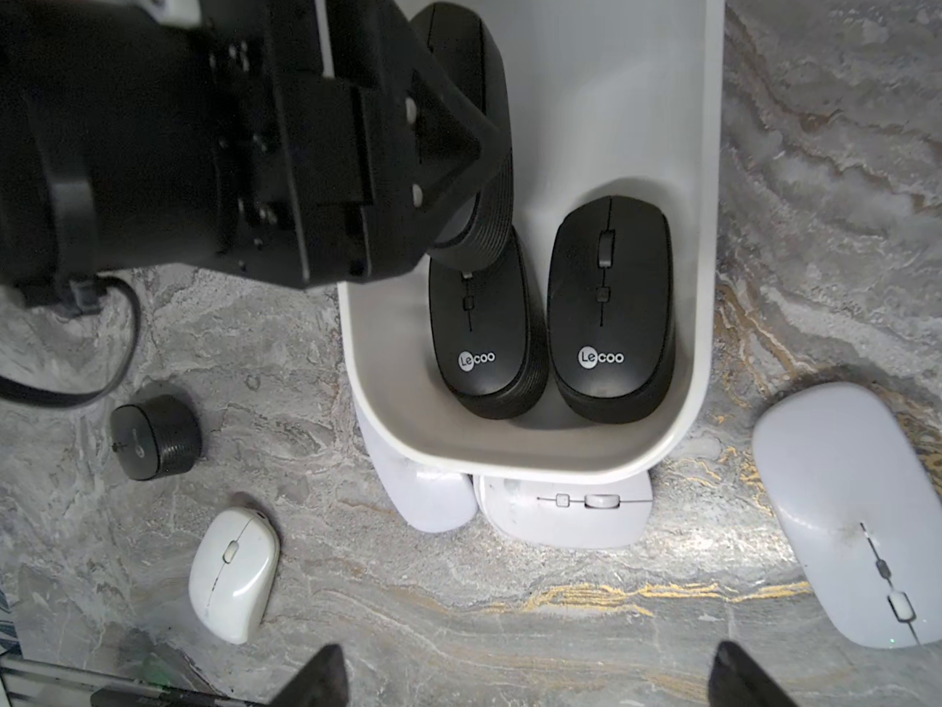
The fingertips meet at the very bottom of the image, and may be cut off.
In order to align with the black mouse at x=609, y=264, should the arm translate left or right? right
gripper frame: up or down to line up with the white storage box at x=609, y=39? up
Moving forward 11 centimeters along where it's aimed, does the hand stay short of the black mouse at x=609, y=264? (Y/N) Y
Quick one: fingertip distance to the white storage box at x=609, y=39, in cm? 25 centimeters
